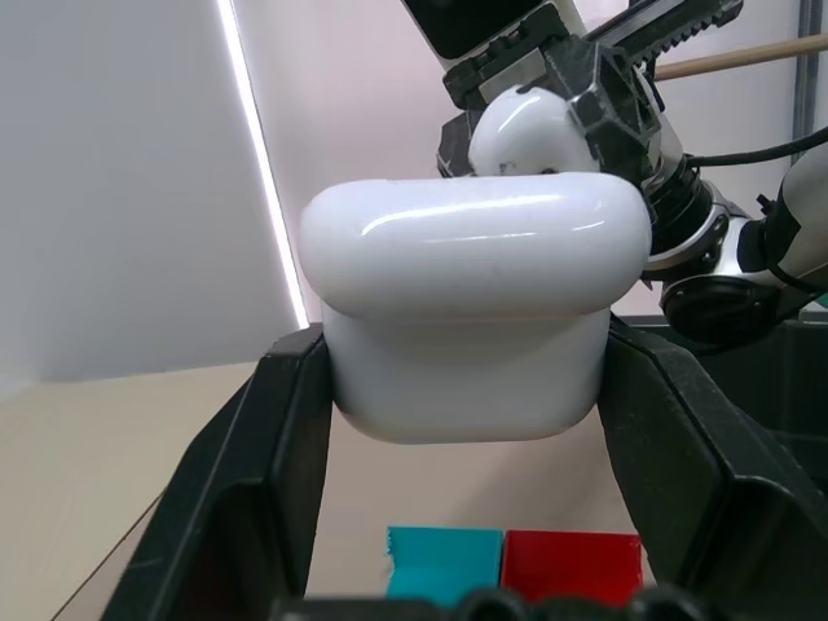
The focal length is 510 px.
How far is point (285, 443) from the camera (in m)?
0.064
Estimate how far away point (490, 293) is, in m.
0.073
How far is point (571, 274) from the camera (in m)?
0.071
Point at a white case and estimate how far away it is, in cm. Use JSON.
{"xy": [476, 304], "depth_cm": 7.4}
